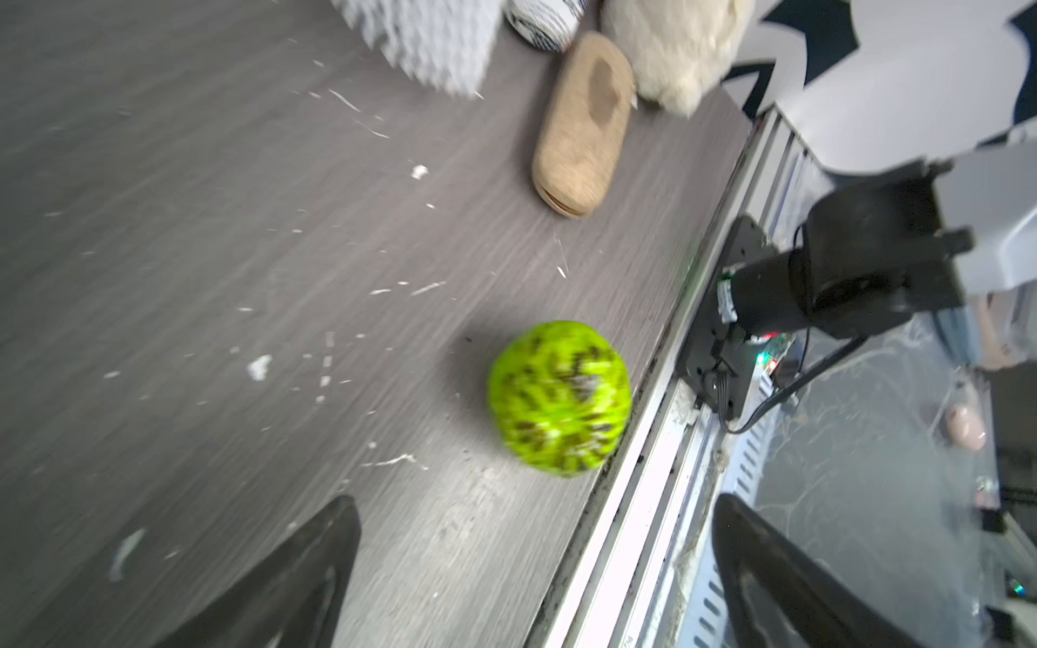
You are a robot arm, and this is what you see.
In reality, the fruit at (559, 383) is 67 mm wide.
